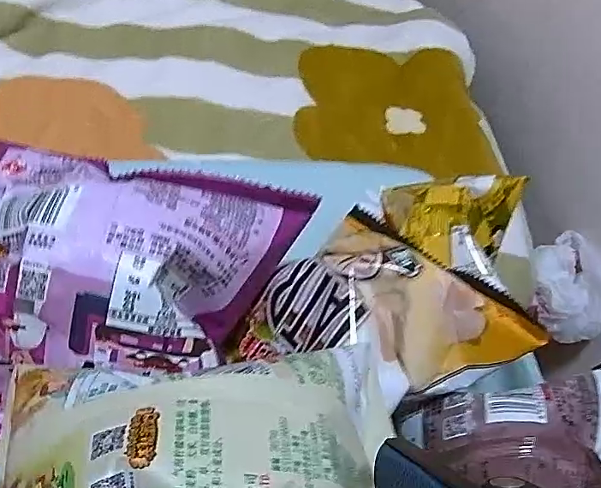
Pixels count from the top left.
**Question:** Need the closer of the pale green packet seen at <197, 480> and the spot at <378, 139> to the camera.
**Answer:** the pale green packet seen at <197, 480>

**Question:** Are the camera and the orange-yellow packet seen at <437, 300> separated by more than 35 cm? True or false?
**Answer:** false

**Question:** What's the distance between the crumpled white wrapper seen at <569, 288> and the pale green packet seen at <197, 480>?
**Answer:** around 81.1 cm

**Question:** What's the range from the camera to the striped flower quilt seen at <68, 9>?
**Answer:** around 66.3 cm

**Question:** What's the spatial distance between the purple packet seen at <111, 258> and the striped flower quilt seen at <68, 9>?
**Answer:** around 58.0 cm

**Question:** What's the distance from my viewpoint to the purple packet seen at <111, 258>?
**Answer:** around 19.2 cm

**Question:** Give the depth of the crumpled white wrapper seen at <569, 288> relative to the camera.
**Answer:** around 83.2 cm

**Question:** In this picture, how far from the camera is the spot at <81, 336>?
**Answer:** around 19.0 cm

